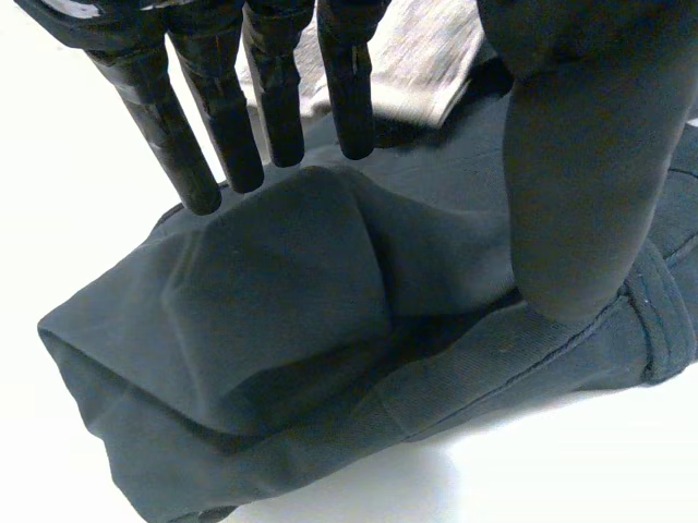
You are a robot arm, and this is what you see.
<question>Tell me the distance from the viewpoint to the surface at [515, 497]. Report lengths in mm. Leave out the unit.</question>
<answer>248</answer>
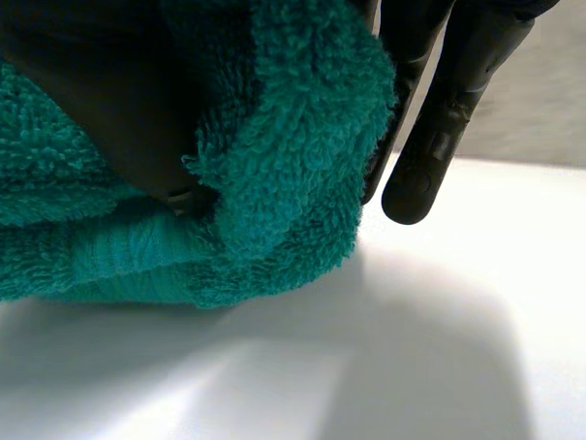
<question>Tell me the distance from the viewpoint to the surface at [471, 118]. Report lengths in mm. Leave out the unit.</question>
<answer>532</answer>
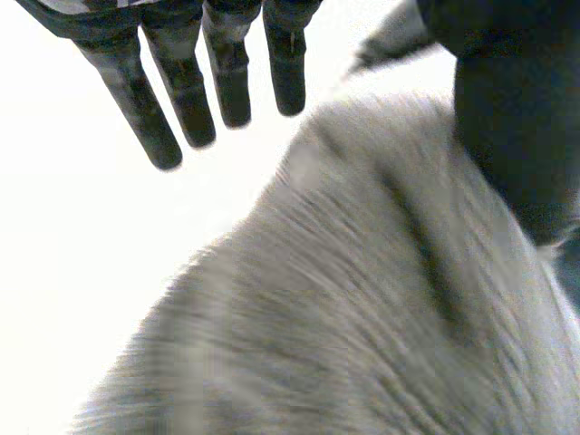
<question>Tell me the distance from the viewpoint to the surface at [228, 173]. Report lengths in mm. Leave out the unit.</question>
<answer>834</answer>
